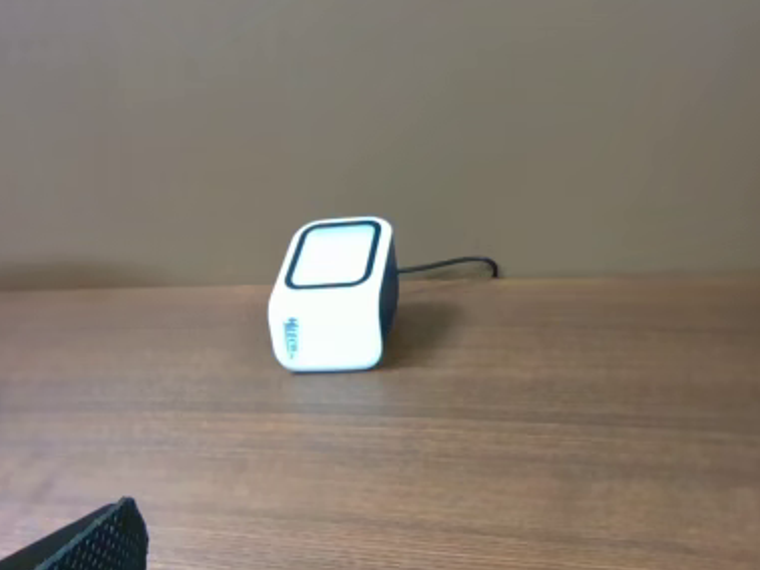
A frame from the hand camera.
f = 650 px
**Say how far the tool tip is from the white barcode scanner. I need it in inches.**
16.3

